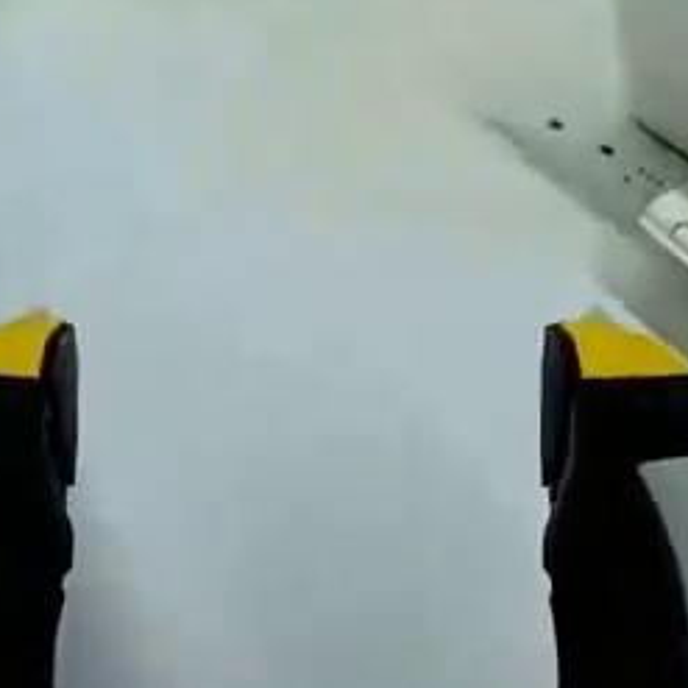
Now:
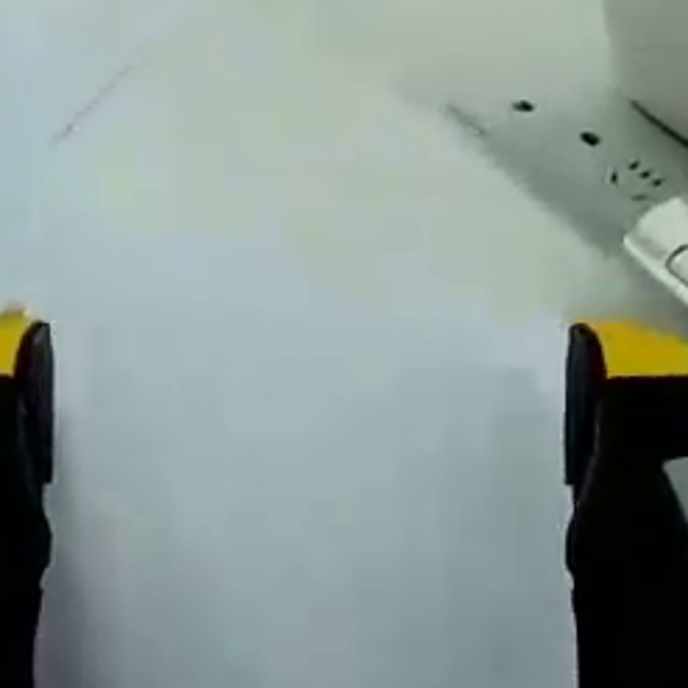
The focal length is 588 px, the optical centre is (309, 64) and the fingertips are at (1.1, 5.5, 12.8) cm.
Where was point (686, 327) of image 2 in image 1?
[681, 295]
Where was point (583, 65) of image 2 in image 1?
[593, 82]
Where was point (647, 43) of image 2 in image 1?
[651, 73]
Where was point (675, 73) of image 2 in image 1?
[675, 99]
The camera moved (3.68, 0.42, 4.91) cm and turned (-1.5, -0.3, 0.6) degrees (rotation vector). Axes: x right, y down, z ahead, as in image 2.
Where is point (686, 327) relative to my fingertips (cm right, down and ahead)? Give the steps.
Match in image 1: (681, 295)
Lens distortion: large, but it mostly cancels out here
Without the rotation = (681, 295) rotated by (1.5, 0.3, -0.6) degrees = (684, 274)
Parallax in y = 274 − 327 = -53 px
Pixels from centre = 274 − 64 = 210 px
Depth = (focal length × move down − pixels from centre × move ahead) / parallax = (588 × 0.42 − 210 × 4.91) / (-53) = (246.96 − 1031.1) / (-53) = -784.14 / (-53) = 14.8 cm
Right of the camera ≈ 12.3 cm
Down from the camera ≈ 8.6 cm
Offset = (right, down, depth) − fingertips = (12.3, 8.6, 14.8) − (1.1, 5.5, 12.8) = (11.2, 3.1, 2.0) cm
Would the fingertips close on that exact spot? no
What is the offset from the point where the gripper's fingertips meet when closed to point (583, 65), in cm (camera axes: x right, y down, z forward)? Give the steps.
Match in image 1: (593, 82)
Lens distortion: too large to triangulate
Depth by eye ≈ 29.0 cm
Right of the camera ≈ 14.7 cm
Down from the camera ≈ 0.1 cm
Offset = (right, down, depth) − fingertips = (14.7, 0.1, 29.0) − (1.1, 5.5, 12.8) = (13.6, -5.4, 16.2) cm
Would the fingertips close on that exact spot? no
